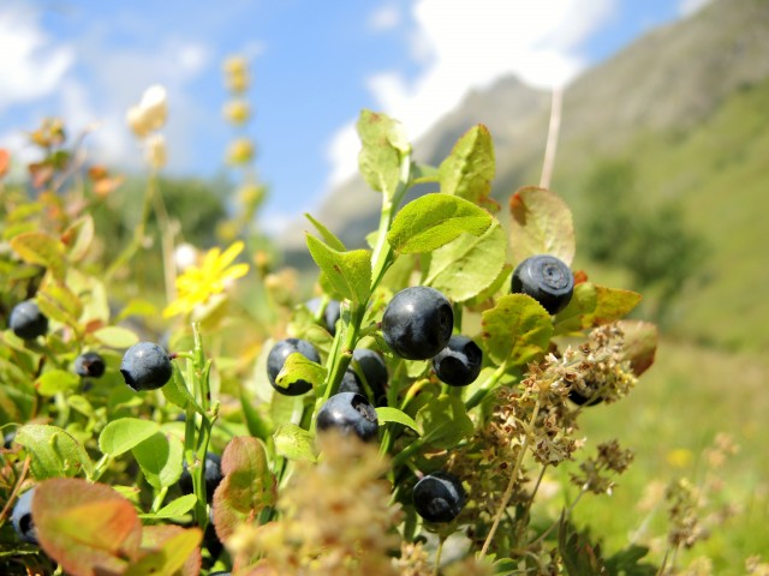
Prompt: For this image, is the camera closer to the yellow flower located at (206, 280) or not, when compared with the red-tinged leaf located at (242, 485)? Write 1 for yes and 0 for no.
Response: 0

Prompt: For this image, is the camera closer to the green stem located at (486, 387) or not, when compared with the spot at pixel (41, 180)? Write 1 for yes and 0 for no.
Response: 1

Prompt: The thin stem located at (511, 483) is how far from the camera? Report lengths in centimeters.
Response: Roughly 10.8 cm.

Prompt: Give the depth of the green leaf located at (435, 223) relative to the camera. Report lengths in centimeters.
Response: Its depth is about 10.9 cm.

